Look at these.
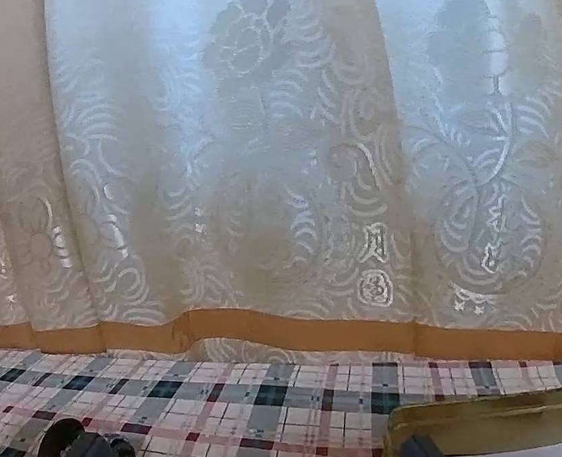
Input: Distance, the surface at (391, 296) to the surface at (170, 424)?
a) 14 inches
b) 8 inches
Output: b)
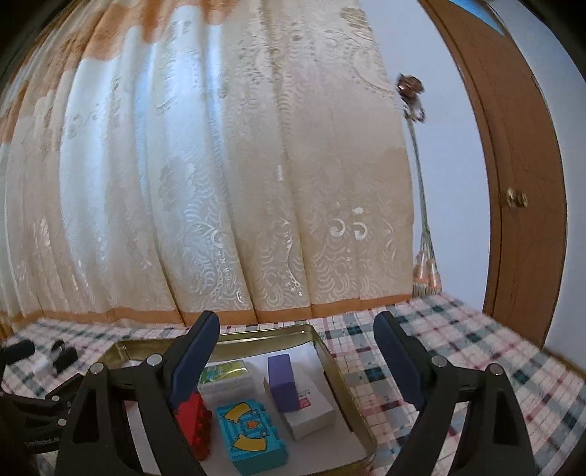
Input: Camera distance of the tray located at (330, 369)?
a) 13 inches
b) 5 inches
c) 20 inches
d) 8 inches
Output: d)
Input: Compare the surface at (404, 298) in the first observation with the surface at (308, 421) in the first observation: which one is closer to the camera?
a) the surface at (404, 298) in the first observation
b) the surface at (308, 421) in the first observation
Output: b)
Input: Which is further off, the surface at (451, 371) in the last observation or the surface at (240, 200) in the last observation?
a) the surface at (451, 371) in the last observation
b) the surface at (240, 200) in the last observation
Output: b)
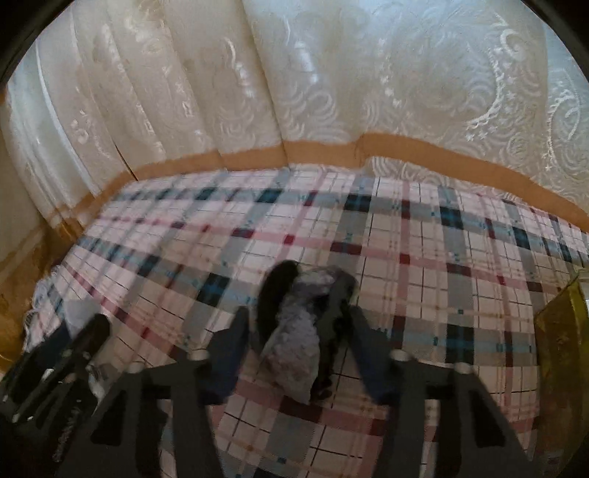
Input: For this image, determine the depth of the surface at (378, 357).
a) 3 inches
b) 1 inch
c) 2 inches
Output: a)
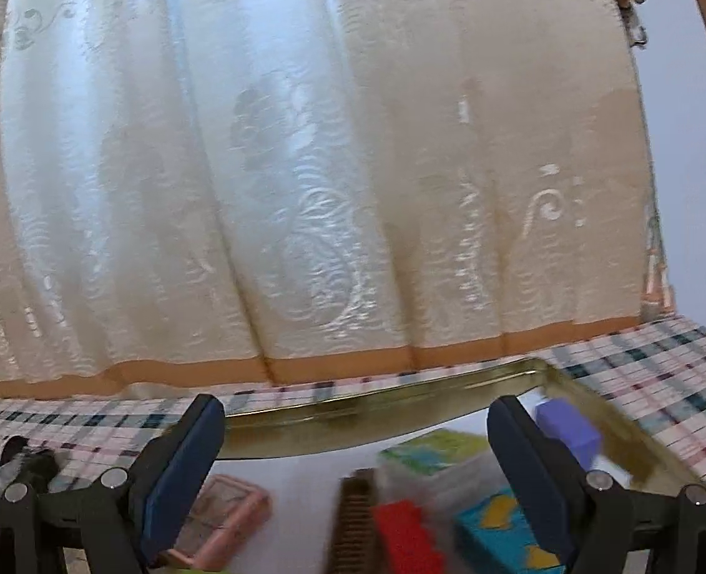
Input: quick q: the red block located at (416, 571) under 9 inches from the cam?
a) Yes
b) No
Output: a)
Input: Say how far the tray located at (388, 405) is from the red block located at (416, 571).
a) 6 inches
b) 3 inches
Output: a)
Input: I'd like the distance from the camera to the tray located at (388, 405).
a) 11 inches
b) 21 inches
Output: a)
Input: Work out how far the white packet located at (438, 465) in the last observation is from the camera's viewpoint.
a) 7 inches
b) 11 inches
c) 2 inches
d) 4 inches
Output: a)
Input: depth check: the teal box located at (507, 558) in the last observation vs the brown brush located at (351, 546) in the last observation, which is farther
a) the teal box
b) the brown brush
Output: b)
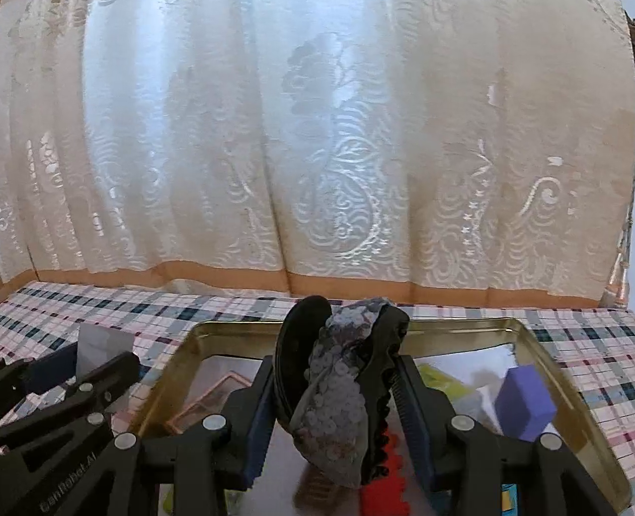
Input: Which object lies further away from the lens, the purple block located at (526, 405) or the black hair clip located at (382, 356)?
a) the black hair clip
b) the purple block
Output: b)
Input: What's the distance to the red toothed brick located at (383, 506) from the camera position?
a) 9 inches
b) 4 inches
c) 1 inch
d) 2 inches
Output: b)
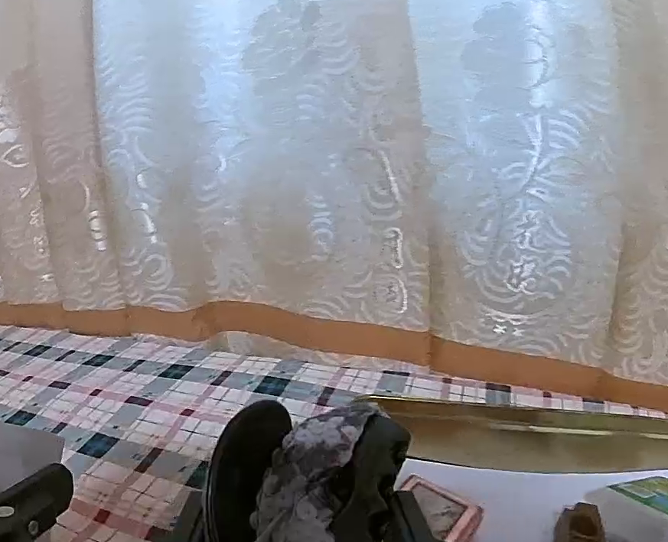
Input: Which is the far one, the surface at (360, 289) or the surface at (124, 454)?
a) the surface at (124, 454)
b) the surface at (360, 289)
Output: b)
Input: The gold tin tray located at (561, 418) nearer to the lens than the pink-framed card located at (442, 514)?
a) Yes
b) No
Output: b)
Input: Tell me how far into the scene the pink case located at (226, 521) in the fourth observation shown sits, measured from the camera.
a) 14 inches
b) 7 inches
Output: b)
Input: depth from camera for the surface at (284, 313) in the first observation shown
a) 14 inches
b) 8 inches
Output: a)
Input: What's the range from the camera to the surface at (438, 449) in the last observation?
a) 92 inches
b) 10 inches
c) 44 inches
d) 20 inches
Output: b)
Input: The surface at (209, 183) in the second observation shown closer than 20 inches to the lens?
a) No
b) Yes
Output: b)
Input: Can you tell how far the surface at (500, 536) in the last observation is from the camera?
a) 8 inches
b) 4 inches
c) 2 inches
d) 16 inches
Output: a)
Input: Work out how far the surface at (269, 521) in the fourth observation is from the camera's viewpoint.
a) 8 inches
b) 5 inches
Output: a)
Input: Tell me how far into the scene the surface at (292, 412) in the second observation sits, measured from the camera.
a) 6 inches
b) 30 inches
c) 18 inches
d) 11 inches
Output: a)
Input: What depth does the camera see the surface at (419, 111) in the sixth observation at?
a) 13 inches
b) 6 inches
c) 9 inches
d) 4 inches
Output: a)
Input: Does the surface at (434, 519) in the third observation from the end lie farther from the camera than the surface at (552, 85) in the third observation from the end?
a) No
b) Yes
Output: a)
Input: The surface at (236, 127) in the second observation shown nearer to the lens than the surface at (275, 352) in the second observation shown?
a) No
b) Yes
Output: a)
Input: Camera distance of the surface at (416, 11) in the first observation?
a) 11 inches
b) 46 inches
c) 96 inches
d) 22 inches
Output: a)
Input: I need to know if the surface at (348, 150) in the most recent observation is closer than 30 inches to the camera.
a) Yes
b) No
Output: a)
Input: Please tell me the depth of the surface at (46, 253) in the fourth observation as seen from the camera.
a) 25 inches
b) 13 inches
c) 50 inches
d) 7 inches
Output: b)
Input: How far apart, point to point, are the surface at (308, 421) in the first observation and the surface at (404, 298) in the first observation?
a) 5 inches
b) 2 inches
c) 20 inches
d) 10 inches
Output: a)
